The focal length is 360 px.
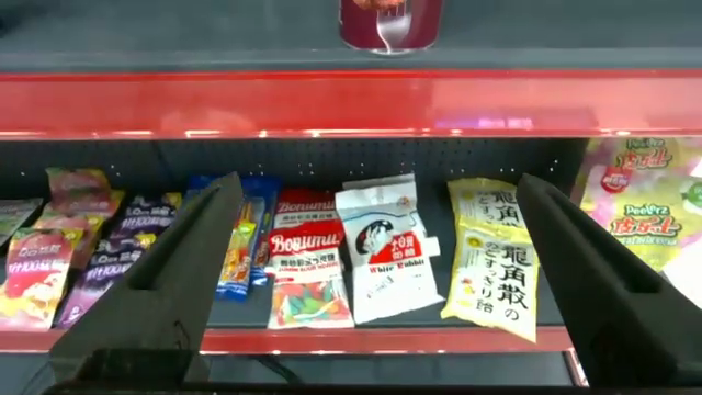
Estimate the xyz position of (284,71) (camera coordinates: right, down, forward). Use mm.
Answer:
(-40, -76, 218)

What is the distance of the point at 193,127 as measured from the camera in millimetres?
225

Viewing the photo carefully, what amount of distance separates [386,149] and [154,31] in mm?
455

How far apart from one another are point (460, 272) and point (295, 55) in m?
0.46

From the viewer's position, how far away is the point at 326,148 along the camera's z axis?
2.173 feet

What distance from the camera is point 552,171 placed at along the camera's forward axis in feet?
2.29

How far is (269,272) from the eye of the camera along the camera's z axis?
59.4cm

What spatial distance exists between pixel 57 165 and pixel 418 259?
705 mm

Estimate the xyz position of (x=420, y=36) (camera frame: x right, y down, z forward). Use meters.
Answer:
(0.041, -0.096, 0.214)

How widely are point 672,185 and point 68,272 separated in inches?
35.61

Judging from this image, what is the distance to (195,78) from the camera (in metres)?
0.22

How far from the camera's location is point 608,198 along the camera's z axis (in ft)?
1.63

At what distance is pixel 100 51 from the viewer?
23.8cm

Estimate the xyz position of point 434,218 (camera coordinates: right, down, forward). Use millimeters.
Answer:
(156, 38, 671)

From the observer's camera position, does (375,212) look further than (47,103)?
Yes

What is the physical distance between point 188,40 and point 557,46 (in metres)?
0.25

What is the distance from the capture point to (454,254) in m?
0.61

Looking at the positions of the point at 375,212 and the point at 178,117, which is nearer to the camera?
the point at 178,117

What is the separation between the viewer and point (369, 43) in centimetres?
21.9

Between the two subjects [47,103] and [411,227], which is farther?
[411,227]

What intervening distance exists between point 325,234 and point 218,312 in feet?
0.66
